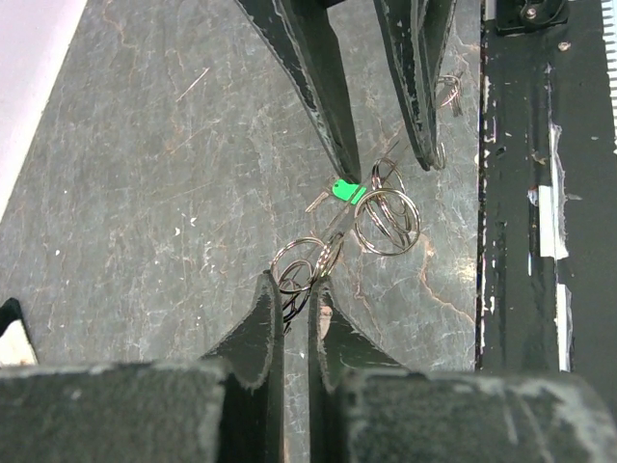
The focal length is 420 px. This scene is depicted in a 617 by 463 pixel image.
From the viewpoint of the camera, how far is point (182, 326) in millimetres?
472

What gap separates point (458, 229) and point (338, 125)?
0.295m

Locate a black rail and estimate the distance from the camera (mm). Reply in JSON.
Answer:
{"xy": [517, 242], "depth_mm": 383}

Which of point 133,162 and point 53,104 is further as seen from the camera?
point 53,104

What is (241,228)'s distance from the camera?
19.35 inches

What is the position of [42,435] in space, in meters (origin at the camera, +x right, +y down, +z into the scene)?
(-0.020, 0.015, 0.030)

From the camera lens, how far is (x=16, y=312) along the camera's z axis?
1.832 feet

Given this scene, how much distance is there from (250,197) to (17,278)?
377 millimetres

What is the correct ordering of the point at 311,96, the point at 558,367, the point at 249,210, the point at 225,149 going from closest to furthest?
the point at 311,96 → the point at 558,367 → the point at 249,210 → the point at 225,149

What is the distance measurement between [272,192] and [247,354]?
41.9 cm

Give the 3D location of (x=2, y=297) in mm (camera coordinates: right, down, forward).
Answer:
(-441, 95, 589)

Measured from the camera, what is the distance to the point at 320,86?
0.137 m

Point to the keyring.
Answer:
(379, 215)

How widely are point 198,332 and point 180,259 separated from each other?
94 millimetres

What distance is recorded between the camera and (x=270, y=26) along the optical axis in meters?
0.128

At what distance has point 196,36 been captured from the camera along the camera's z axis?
2.111 feet

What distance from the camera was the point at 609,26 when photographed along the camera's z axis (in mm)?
422

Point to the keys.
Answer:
(349, 189)

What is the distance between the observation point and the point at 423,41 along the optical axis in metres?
0.122

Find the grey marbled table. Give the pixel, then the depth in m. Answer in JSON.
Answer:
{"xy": [159, 174], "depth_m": 0.567}

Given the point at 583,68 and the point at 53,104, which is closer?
the point at 583,68
